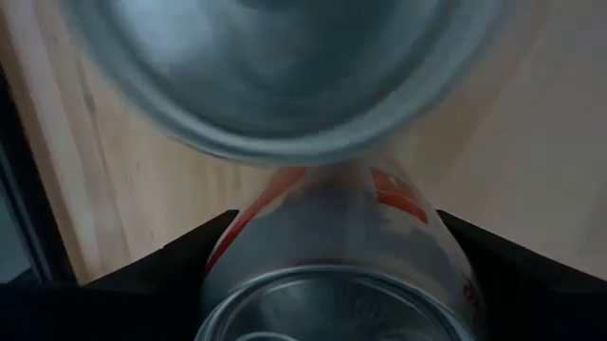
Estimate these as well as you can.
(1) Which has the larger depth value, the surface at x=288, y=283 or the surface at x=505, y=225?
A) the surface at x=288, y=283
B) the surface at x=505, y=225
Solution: B)
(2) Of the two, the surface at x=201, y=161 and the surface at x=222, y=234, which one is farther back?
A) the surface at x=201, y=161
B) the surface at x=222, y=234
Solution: A)
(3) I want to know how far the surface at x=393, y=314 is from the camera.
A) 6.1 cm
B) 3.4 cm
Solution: A)
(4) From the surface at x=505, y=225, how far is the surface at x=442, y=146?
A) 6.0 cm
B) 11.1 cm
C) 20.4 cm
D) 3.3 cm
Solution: A)
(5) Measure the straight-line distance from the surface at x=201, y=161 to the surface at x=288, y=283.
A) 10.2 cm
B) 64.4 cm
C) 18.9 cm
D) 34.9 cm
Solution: C)
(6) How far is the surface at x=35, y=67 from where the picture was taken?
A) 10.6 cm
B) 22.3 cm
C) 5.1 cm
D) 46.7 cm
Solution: B)
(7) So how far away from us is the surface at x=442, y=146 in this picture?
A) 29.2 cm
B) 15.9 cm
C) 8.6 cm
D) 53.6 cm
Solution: B)
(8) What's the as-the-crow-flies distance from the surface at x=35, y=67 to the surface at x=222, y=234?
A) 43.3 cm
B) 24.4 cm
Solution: B)
